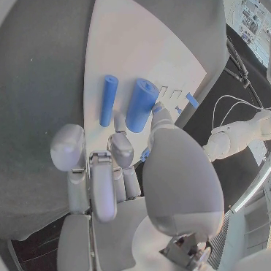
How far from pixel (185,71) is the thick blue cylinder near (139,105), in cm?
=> 14.3 cm.
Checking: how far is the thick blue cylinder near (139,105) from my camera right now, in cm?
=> 12.2 cm.
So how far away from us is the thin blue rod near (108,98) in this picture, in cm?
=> 9.9 cm.
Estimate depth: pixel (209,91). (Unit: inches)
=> 22.9 in.
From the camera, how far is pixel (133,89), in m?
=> 0.132 m.
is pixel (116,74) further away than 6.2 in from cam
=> Nope.
